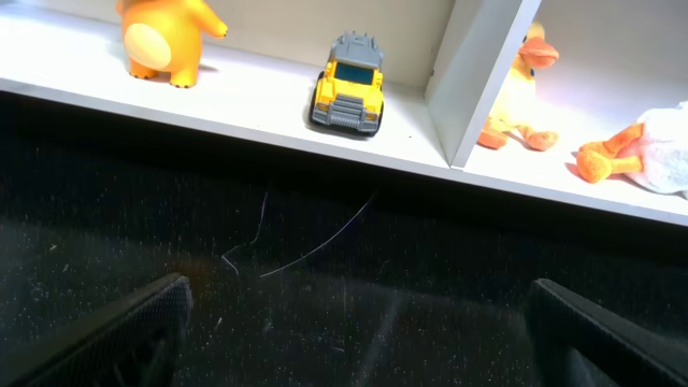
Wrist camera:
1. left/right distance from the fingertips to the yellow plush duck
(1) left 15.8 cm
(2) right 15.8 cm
2
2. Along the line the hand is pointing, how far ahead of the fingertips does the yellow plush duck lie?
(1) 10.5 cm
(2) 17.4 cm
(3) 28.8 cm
3
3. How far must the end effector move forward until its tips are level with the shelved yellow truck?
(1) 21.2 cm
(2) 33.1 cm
1
